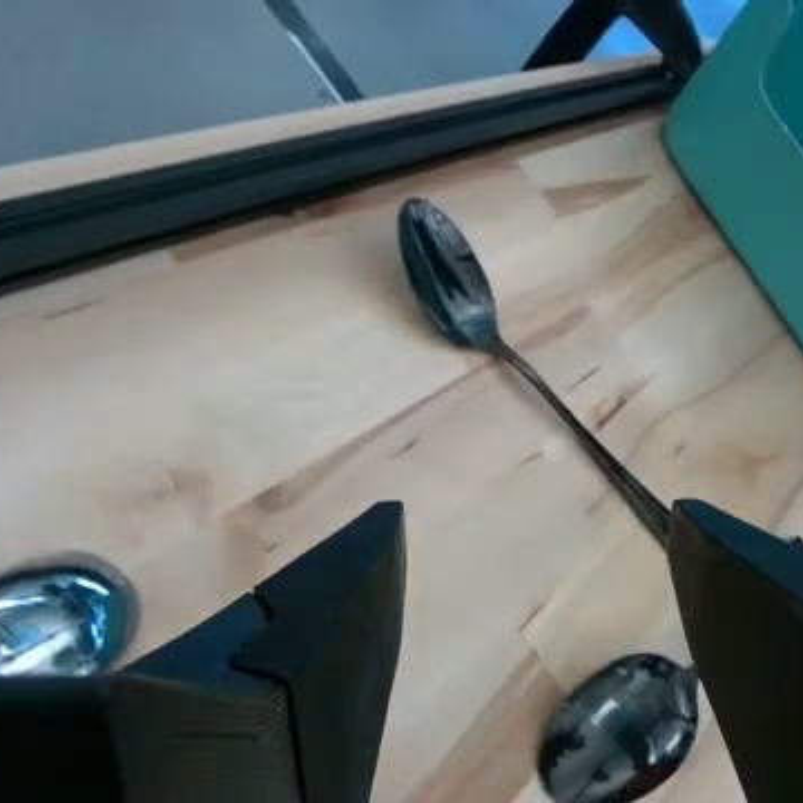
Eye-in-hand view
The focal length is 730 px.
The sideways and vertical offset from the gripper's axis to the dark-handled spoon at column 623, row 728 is 41mm to the right and 132mm down.
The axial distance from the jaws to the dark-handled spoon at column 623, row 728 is 98mm.
